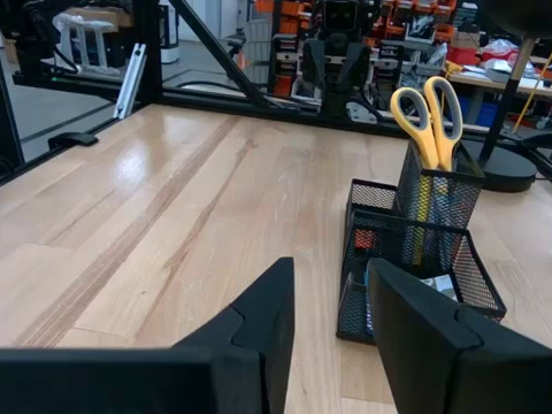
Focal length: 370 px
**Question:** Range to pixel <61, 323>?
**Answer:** I'd estimate 26.1 centimetres.

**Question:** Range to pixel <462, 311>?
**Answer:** I'd estimate 6.9 centimetres.

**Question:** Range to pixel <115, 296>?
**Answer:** I'd estimate 28.7 centimetres.

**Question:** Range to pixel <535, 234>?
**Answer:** I'd estimate 42.5 centimetres.

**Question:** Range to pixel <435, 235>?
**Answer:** I'd estimate 31.9 centimetres.

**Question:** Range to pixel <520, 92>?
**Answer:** I'd estimate 202.6 centimetres.

